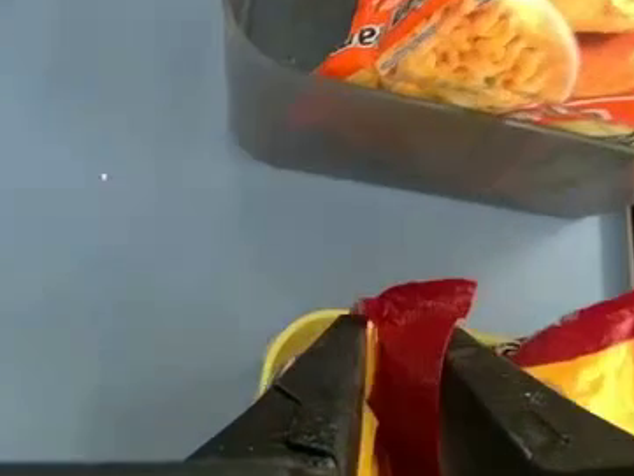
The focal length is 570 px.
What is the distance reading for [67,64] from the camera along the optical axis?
21.4 cm

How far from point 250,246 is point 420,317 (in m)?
0.126

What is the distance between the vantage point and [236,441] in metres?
0.061

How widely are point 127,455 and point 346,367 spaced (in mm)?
135

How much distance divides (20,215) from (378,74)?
0.132 metres

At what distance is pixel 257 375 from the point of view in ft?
0.662

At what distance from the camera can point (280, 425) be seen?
0.065 meters

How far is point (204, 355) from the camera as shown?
200mm

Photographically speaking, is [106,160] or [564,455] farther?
[106,160]

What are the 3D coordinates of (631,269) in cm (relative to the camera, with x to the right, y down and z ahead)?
(13.8, 1.4, 24.2)

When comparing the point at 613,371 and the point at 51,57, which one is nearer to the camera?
the point at 613,371

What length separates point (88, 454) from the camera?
18.5 cm

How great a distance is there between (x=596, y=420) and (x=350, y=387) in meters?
0.031

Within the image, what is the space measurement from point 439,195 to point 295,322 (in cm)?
8.3

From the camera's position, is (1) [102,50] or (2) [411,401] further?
(1) [102,50]

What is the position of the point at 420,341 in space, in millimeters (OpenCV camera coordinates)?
(17, 17, 90)

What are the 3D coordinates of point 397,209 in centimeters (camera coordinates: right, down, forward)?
(3.3, -1.1, 22.8)

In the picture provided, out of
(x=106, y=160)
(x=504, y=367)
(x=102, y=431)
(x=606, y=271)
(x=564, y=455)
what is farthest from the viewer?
(x=606, y=271)

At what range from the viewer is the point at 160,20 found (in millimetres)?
227

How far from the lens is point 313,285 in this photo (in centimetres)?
21.4

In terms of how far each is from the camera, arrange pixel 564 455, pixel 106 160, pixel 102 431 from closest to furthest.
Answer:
pixel 564 455 < pixel 102 431 < pixel 106 160

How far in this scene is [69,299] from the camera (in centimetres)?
19.5

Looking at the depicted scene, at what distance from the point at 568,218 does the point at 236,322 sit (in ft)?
0.485
